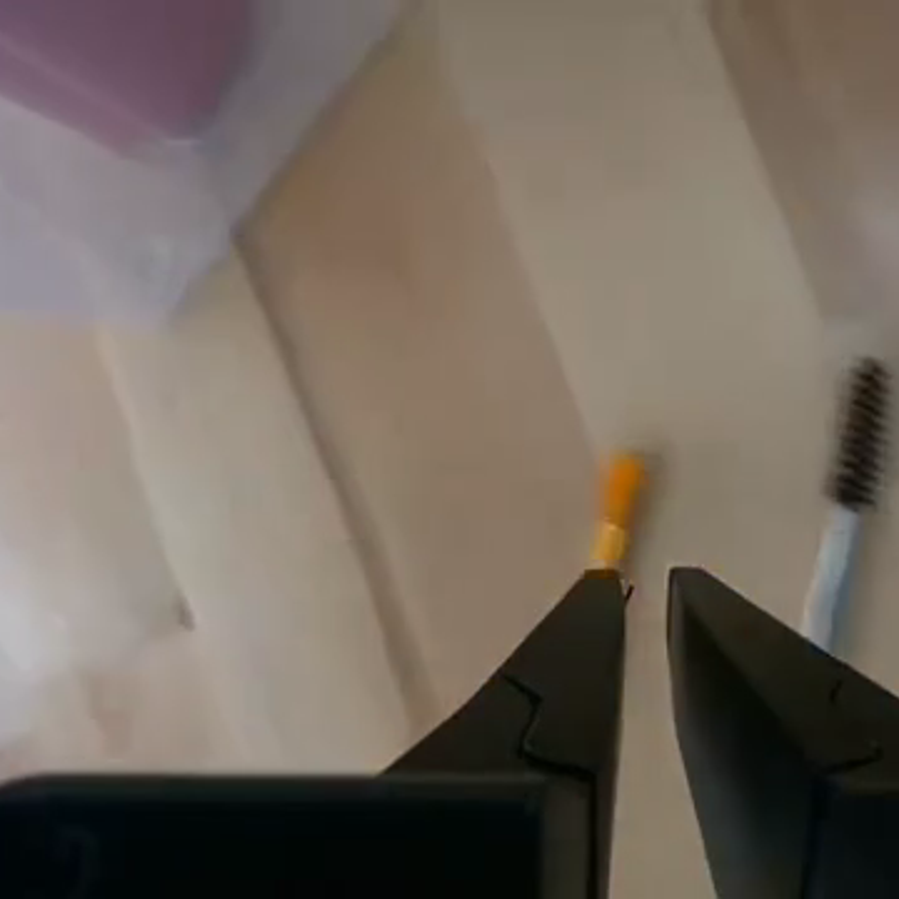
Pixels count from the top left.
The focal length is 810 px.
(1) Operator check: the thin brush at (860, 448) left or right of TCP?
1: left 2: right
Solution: 2: right
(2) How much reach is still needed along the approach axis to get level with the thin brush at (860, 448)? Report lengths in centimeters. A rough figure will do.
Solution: 3 centimeters
